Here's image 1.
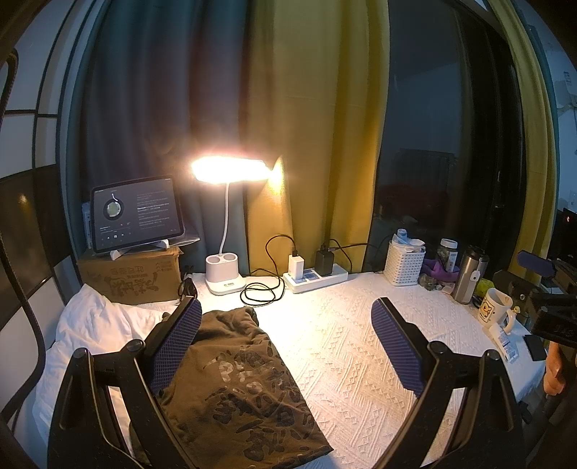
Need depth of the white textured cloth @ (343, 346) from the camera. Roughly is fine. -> About 41 cm.
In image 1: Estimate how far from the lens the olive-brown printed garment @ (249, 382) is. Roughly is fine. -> About 28 cm.
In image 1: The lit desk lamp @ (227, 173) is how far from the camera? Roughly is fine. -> About 45 cm.
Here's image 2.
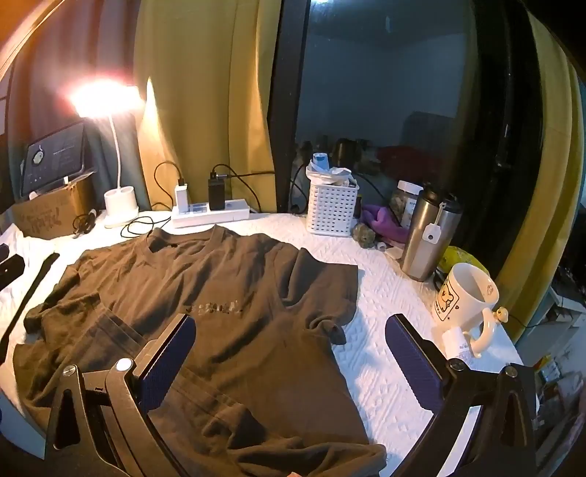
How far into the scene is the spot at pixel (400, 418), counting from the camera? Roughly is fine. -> About 18 cm.
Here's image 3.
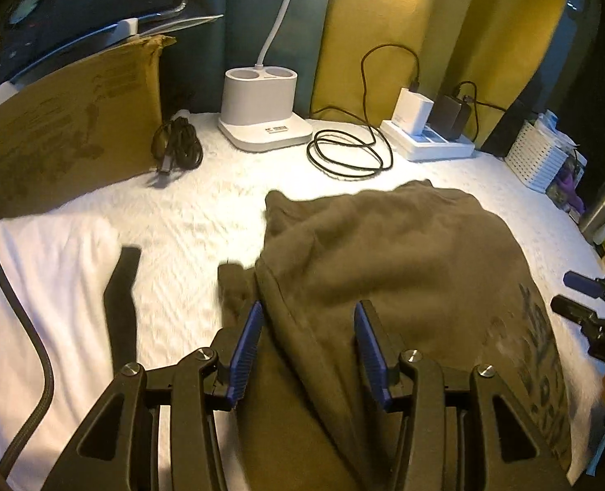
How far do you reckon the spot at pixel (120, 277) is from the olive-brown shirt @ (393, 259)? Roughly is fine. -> About 18 cm.
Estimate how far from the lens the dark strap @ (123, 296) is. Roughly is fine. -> About 13 cm.
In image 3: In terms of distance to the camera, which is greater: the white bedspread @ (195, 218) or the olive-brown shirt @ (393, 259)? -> The white bedspread.
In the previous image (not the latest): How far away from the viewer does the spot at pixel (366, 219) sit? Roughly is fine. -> About 50 cm.
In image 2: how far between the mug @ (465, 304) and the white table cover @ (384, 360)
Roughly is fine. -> About 14 cm.
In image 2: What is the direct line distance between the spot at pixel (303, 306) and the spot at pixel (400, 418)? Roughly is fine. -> About 20 cm.
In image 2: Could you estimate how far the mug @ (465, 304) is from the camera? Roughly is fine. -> About 24 cm.
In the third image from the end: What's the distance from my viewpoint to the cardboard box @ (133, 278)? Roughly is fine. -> About 42 cm.
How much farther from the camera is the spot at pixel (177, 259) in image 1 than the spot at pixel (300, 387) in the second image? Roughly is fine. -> 26 cm.
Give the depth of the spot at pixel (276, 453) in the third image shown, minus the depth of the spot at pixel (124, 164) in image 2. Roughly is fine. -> -34 cm.
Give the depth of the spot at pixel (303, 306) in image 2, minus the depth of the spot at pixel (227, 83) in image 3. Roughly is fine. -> 8 cm.
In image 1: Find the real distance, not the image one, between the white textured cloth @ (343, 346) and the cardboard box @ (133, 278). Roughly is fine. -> About 49 cm.
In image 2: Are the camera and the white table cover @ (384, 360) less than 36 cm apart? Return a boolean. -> True
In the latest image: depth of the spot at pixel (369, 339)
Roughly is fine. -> About 9 cm.
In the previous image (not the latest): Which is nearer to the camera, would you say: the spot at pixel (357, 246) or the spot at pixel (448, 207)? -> The spot at pixel (448, 207).
